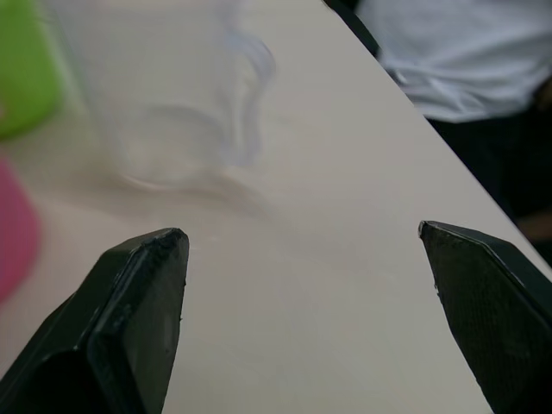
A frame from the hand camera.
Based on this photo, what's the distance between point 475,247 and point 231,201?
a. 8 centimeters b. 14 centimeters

b

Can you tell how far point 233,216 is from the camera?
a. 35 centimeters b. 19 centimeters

b

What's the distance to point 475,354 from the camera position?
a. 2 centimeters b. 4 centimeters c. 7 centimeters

c

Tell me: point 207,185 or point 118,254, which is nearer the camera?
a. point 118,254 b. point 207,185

a

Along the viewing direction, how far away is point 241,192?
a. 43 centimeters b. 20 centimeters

b

